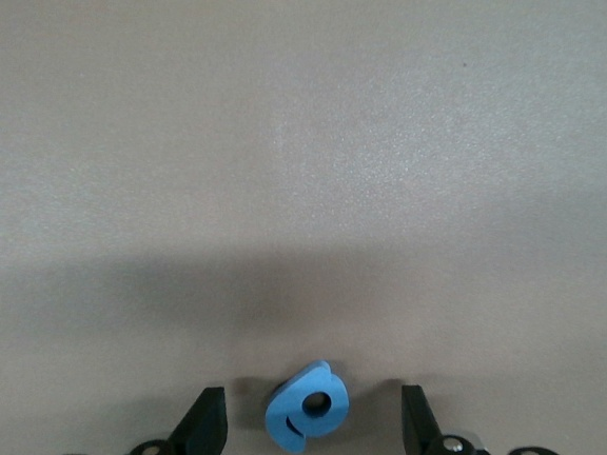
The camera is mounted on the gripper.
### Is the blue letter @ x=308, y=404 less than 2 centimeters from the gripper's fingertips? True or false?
true

